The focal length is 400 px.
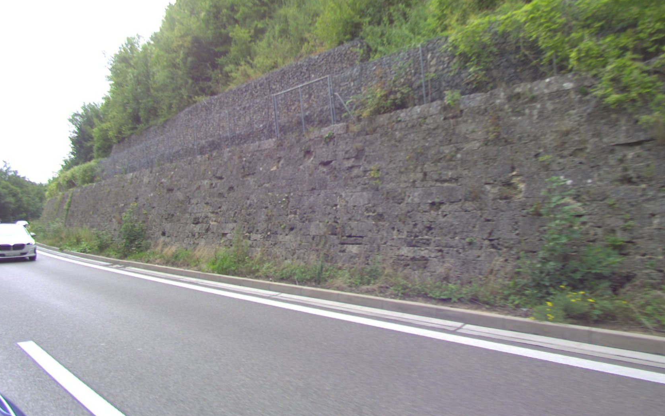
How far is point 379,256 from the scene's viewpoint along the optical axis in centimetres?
809

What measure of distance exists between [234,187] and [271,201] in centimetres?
209

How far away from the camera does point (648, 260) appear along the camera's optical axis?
5.37 m

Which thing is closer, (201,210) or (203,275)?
(203,275)

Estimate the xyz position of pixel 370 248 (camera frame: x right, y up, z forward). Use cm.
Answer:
(80, -83, 837)

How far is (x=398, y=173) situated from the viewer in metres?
8.47

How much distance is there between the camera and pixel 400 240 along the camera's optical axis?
7955 millimetres

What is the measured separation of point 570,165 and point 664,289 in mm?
2120

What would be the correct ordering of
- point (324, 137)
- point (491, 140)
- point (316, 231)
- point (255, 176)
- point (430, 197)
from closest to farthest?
point (491, 140)
point (430, 197)
point (316, 231)
point (324, 137)
point (255, 176)

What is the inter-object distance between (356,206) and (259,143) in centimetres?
469

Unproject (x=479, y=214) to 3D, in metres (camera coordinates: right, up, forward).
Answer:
(2.59, -0.11, 7.05)

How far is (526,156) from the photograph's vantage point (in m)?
6.84

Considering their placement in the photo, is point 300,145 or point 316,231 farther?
point 300,145

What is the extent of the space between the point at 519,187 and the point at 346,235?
371 cm

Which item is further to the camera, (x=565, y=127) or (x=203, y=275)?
(x=203, y=275)

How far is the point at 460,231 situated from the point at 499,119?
2124 millimetres

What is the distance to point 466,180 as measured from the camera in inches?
291

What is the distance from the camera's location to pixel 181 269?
12.4m

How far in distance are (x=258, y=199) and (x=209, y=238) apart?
8.05 ft

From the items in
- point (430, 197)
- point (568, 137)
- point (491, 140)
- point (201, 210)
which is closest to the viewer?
point (568, 137)

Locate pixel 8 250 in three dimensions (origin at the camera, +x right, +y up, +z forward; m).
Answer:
(-14.59, -1.83, 17.72)

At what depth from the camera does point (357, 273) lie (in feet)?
27.1

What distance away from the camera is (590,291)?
5007 mm
